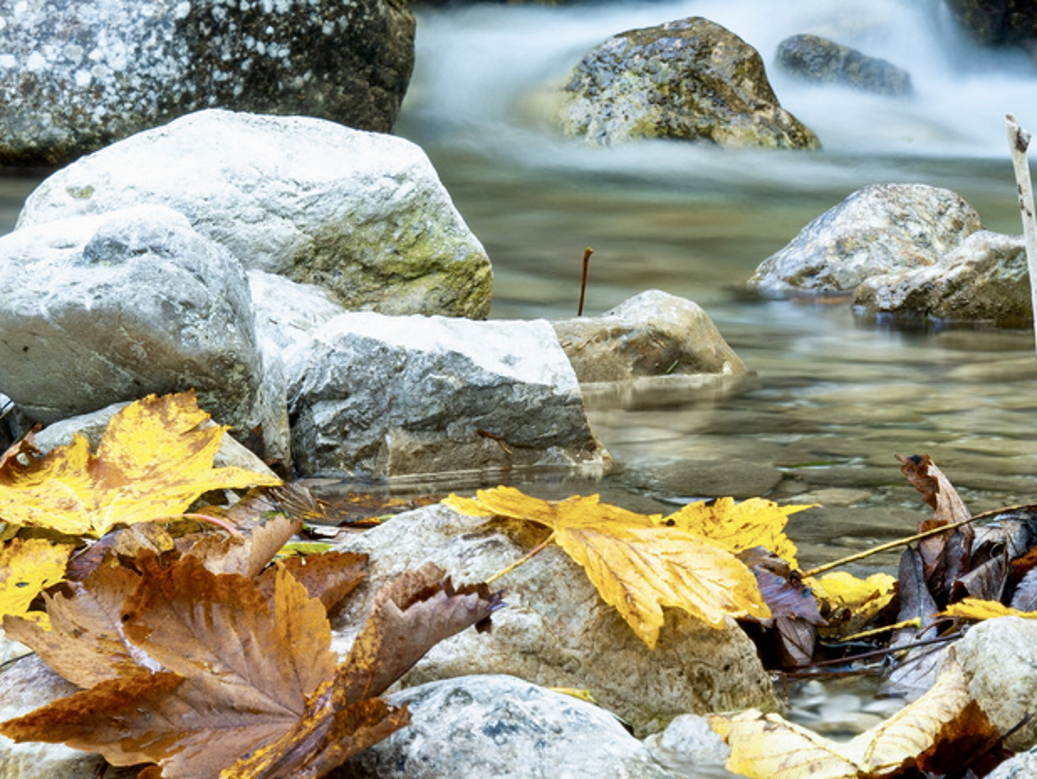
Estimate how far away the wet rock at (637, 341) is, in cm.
416.0
